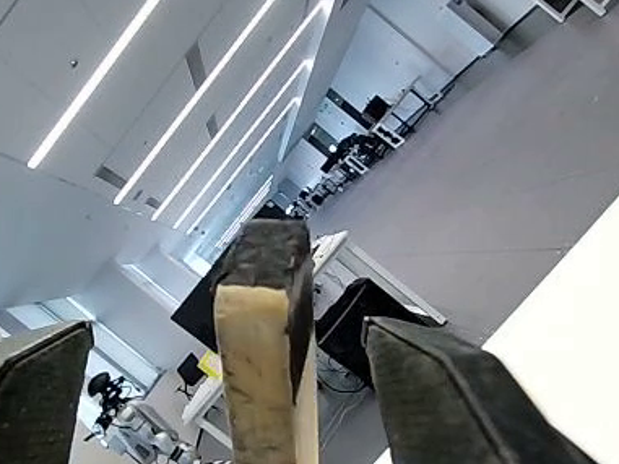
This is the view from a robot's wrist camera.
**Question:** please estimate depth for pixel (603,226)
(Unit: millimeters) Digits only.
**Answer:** 658

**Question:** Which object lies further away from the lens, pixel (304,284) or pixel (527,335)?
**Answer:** pixel (527,335)

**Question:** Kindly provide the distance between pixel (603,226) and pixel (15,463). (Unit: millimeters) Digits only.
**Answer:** 712

